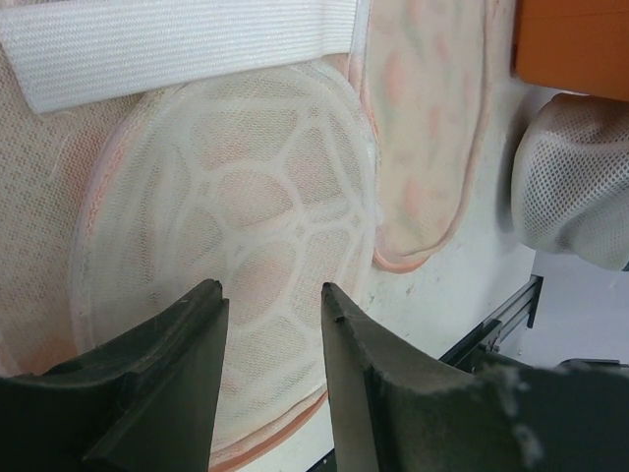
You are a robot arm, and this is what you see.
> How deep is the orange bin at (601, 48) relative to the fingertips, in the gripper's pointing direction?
Approx. 0.228m.
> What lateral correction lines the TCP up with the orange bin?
Right 0.237m.
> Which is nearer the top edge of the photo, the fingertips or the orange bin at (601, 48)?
The orange bin at (601, 48).
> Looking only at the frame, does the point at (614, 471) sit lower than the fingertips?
Yes.
